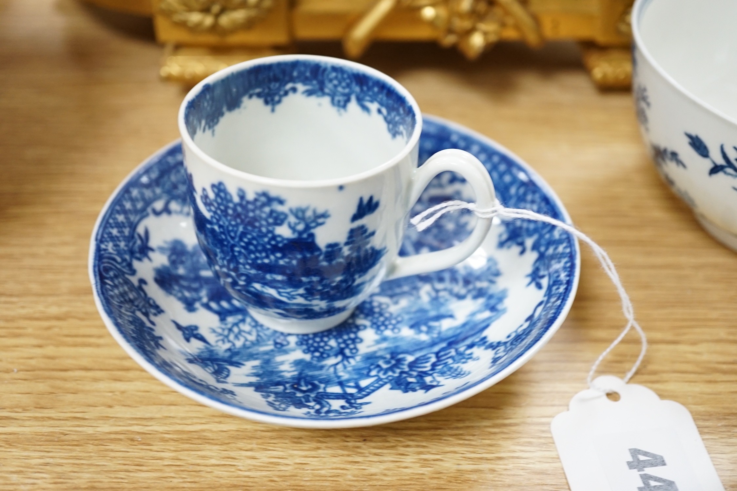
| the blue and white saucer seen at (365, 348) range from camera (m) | 0.276 |
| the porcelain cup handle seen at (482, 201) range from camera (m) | 0.259 |
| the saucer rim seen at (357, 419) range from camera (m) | 0.236 |
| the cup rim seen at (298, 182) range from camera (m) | 0.237 |
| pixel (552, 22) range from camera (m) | 0.369 |
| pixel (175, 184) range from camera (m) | 0.305 |
